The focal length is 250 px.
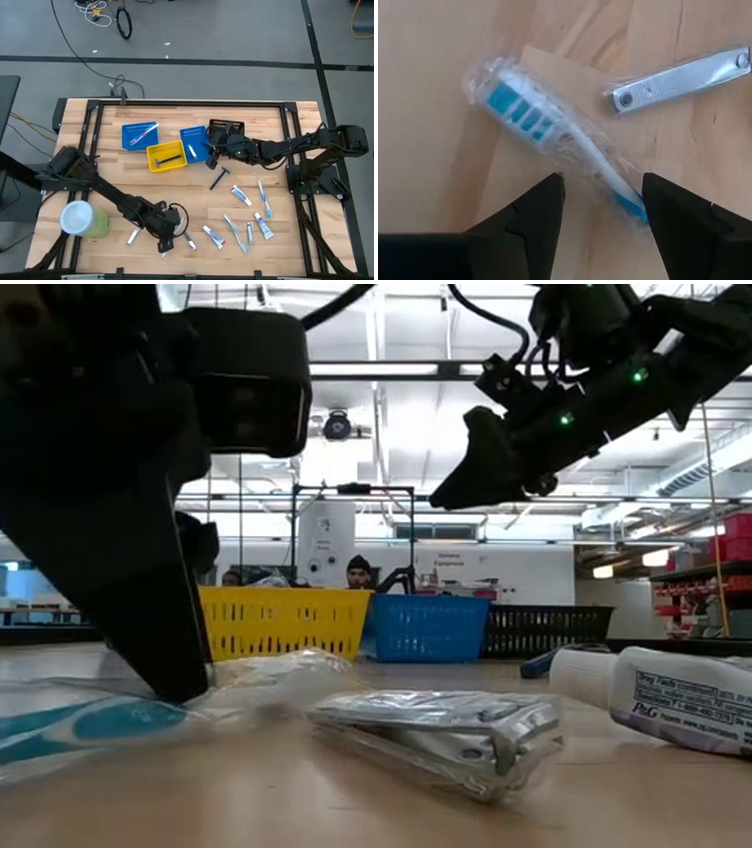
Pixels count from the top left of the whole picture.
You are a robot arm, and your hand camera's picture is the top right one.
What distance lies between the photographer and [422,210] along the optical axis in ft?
0.308

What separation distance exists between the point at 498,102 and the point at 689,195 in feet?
0.244

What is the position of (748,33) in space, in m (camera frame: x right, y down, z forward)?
(0.107, -0.062, 0.140)

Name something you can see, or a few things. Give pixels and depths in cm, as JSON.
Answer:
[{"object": "wrapped toothbrush", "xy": [555, 131], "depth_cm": 10.2}, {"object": "nail clipper", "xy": [681, 76], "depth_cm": 11.7}]

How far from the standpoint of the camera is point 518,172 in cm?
10.3

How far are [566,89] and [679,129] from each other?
61 millimetres

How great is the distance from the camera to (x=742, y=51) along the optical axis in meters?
0.122

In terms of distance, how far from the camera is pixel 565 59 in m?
0.112

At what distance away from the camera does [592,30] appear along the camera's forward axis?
11.6 cm

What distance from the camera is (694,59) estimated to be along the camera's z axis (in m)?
0.124

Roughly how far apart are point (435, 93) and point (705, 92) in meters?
0.127

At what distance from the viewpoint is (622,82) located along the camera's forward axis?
117 millimetres

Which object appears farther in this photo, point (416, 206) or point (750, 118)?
point (750, 118)

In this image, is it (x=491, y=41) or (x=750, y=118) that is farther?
(x=750, y=118)

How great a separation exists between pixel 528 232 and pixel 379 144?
67 millimetres

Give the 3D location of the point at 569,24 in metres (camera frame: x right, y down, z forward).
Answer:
(0.002, -0.052, 0.113)

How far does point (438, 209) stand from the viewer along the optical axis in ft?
0.312
